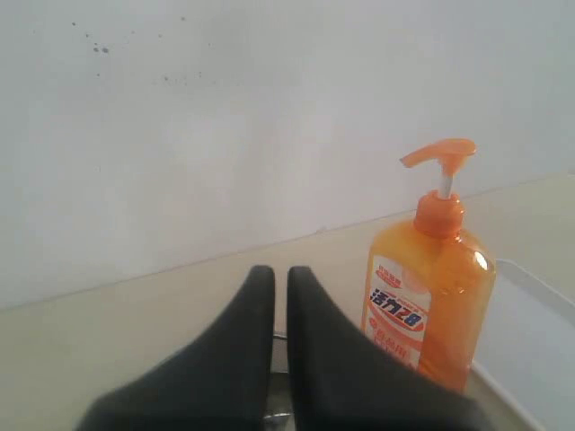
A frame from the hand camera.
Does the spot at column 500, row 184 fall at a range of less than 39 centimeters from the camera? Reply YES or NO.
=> NO
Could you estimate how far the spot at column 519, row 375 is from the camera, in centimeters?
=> 48.1 centimeters
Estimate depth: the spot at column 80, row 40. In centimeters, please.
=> 49.3 centimeters
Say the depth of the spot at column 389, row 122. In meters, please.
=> 0.670 meters
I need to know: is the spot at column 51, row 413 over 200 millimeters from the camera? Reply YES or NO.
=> YES
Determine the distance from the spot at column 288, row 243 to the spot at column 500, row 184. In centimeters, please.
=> 42.4 centimeters
